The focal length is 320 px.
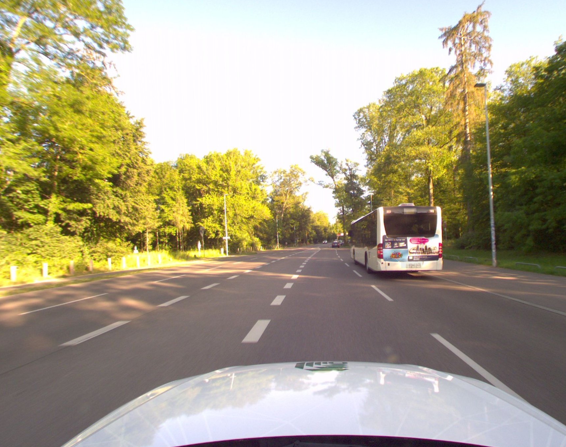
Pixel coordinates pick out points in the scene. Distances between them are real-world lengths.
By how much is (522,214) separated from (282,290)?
16.9m

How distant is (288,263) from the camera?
2354 cm

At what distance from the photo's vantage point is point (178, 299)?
29.4ft

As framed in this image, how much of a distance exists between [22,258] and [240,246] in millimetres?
35432

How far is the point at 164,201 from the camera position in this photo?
5438 centimetres

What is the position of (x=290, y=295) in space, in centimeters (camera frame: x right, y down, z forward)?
(27, 205, 909)

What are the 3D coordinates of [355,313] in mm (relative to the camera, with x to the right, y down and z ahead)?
(1577, 1898, 6624)

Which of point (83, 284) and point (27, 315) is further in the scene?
point (83, 284)

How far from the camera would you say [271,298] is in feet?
28.8

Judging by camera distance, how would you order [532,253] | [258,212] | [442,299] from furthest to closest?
[258,212], [532,253], [442,299]

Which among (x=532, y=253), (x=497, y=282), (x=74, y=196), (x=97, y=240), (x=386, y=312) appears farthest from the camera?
(x=97, y=240)

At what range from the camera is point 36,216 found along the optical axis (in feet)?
75.1

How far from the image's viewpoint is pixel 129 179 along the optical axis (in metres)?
26.1

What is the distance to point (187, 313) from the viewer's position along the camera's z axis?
7308 millimetres

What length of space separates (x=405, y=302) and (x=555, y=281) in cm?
690

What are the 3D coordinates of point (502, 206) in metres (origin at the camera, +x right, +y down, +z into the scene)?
(15.45, -1.20, 21.01)

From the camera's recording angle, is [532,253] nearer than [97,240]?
Yes

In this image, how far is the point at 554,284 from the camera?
9.48 metres

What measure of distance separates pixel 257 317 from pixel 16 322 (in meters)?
4.94

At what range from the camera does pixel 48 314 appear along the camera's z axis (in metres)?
7.77

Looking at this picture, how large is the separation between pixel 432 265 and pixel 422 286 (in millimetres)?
1431

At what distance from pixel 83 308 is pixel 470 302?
9388mm

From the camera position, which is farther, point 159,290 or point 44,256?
point 44,256
